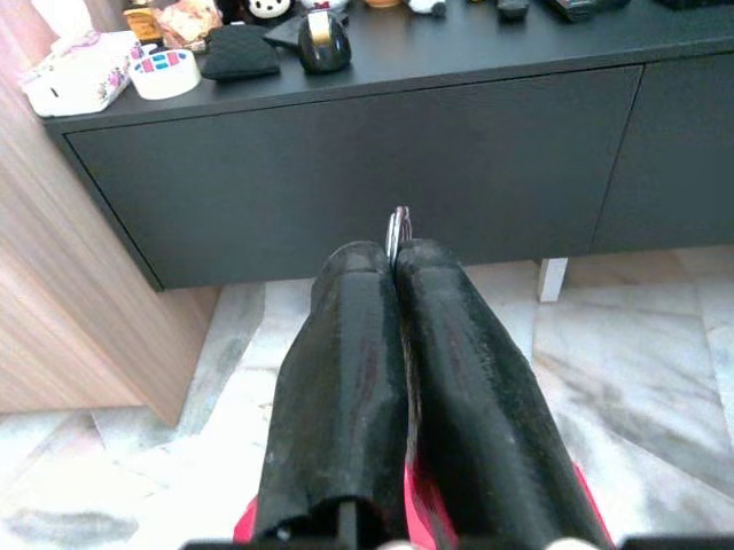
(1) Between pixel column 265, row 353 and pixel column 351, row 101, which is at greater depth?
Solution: pixel column 265, row 353
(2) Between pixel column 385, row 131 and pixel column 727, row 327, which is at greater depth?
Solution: pixel column 727, row 327
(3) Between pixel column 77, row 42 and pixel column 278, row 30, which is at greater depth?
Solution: pixel column 278, row 30
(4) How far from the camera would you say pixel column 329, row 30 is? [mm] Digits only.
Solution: 591
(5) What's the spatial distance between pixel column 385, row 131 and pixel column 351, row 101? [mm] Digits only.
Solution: 62
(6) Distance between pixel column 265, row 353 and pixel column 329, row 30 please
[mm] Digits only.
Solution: 661
